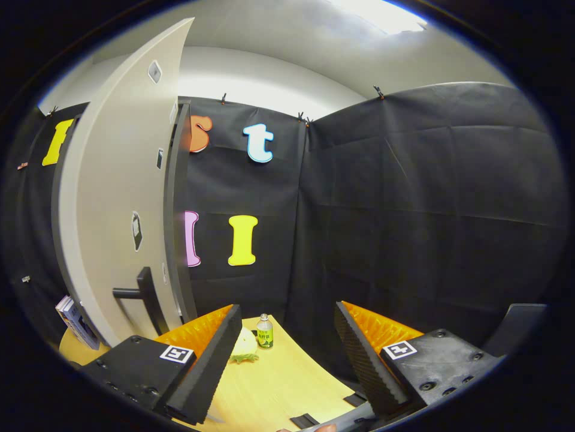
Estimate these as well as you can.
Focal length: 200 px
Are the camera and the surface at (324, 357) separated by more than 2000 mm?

No.

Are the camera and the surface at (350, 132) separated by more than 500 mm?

Yes.

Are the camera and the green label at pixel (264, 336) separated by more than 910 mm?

No.

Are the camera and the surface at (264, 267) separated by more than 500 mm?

Yes.

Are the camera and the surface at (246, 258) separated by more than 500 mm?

Yes.

